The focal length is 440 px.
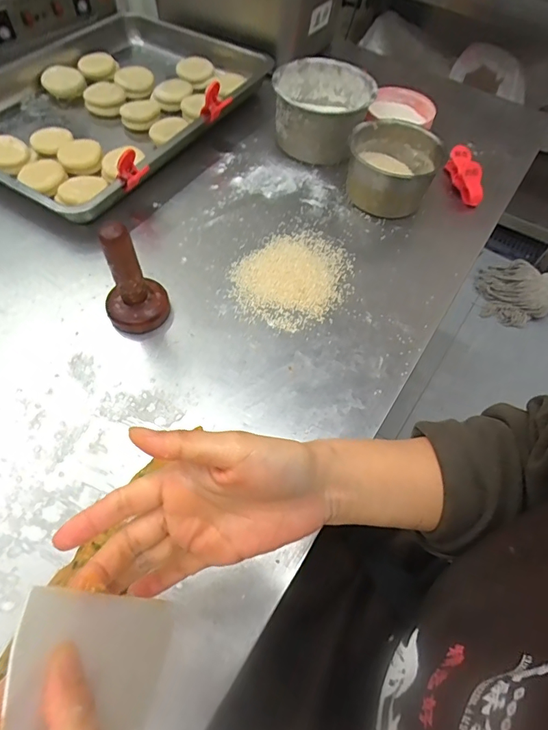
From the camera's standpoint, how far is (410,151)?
0.661 m

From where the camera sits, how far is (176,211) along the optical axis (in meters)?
0.614

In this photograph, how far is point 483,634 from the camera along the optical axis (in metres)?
0.229

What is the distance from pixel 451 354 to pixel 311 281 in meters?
1.171

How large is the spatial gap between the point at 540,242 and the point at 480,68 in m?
0.658

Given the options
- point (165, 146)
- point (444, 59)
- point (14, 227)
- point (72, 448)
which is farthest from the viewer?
point (444, 59)

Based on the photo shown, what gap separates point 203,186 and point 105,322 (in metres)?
0.269

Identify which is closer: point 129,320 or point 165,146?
point 129,320

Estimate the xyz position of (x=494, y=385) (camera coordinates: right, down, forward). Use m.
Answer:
(0.777, 0.071, 1.550)

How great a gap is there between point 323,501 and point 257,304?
31.5cm

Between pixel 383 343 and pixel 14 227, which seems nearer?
pixel 383 343

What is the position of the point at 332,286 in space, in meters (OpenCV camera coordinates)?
(0.074, -0.099, 0.556)

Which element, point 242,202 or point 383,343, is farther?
point 242,202

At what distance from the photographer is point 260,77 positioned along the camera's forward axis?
0.750m

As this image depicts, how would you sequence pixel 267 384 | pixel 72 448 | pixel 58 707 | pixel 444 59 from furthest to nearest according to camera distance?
1. pixel 444 59
2. pixel 267 384
3. pixel 72 448
4. pixel 58 707

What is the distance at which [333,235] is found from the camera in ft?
1.999

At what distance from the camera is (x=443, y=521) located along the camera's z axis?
0.297 m

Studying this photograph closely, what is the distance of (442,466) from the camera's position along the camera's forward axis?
300mm

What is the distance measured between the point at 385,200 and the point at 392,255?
8.0 centimetres

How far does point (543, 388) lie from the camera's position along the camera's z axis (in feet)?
5.051

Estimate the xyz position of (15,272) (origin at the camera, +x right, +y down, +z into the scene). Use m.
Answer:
(-0.316, -0.113, 0.538)

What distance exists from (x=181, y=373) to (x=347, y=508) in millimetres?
266

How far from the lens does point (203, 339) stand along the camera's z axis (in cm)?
50.7
